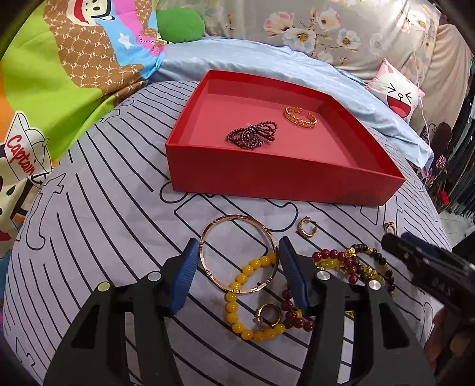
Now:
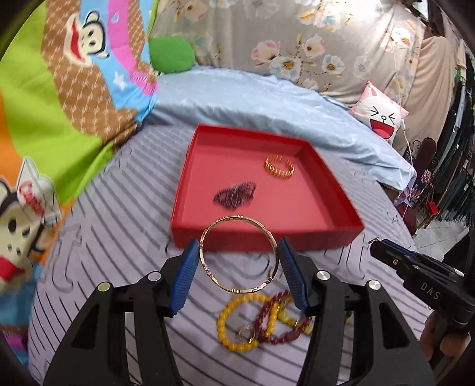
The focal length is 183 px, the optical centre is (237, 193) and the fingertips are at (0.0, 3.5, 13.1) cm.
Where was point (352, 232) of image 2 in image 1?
[392, 184]
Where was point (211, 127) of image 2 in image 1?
[224, 72]
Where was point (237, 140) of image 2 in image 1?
[253, 88]
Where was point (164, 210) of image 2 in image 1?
[163, 151]
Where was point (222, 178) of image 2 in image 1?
[236, 121]
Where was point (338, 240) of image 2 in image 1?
[376, 195]
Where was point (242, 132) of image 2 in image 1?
[258, 79]
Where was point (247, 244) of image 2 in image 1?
[268, 188]
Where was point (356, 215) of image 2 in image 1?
[394, 166]
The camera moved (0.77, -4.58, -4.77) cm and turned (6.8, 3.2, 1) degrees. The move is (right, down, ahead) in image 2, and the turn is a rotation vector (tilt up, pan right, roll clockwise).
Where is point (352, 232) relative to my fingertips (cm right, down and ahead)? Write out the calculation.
Match in image 1: (392, 184)
Lens distortion: too large to triangulate
Depth by eye ~ 20.0 cm
Right of the camera ~ 14.9 cm
Down from the camera ~ 5.1 cm
From the fingertips = (right, down, depth) - fingertips = (14.9, 5.1, 20.0) - (0.0, 3.5, 13.1) = (14.9, 1.6, 6.9) cm
Between the fingers? no
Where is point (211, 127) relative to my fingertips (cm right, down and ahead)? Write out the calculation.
Match in image 1: (224, 72)
Lens distortion: too large to triangulate
Depth by eye ~ 33.7 cm
Right of the camera ~ -5.0 cm
Down from the camera ~ -12.7 cm
From the fingertips = (right, down, depth) - fingertips = (-5.0, -12.7, 33.7) - (0.0, 3.5, 13.1) = (-5.0, -16.2, 20.6) cm
Between the fingers? no
